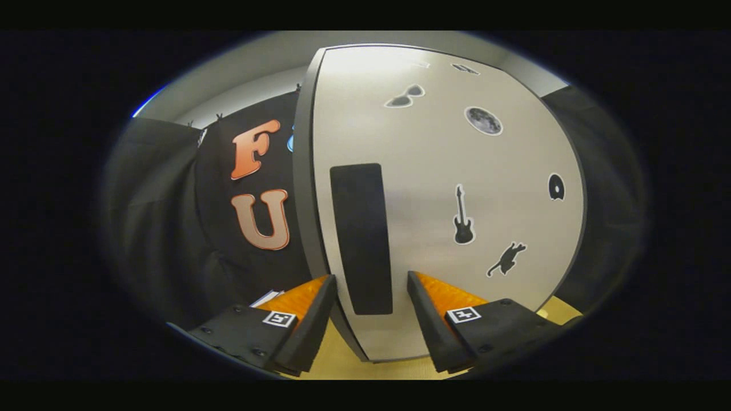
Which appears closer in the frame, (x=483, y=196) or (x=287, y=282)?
(x=483, y=196)

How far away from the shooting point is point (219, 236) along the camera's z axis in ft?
2.24

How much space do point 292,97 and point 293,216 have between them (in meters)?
0.77

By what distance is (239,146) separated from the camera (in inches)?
28.70

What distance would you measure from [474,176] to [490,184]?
1.8 cm

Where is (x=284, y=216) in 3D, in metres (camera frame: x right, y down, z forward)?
(-0.329, 0.013, 0.666)

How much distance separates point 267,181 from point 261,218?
177mm

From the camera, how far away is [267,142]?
28.18 inches

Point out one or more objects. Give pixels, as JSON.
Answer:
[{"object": "cabinet door", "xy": [433, 188]}, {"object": "yellow desk", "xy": [337, 359]}]

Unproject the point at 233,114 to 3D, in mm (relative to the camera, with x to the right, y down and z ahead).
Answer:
(-904, -746, 806)

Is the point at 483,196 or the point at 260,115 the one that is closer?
the point at 483,196

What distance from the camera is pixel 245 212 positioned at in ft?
2.24

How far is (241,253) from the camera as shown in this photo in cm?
68.5

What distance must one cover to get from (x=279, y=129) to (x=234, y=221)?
53.6cm

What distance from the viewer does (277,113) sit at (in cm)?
75.8

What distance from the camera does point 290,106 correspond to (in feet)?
2.49

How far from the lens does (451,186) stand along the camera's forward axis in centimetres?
13.2
